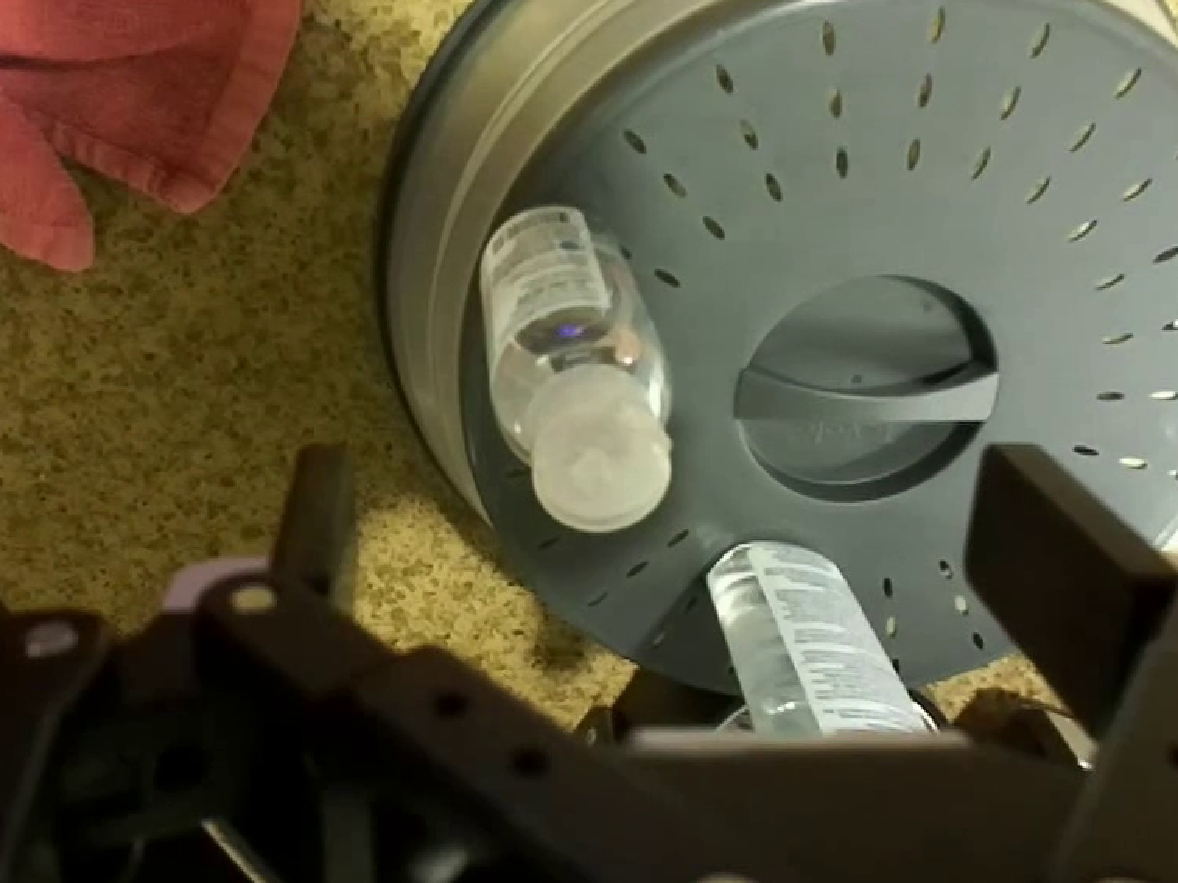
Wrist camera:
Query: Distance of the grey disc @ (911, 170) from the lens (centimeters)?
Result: 27 cm
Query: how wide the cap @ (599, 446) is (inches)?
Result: 1 in
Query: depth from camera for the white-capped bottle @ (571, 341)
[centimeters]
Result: 21 cm
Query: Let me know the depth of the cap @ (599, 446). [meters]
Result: 0.19 m
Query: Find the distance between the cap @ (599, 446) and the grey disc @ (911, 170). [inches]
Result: 5 in
